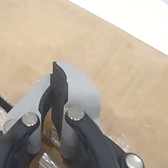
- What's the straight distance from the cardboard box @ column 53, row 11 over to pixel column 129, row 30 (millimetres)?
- Around 251 millimetres
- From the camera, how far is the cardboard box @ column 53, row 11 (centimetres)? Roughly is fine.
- Around 16 centimetres
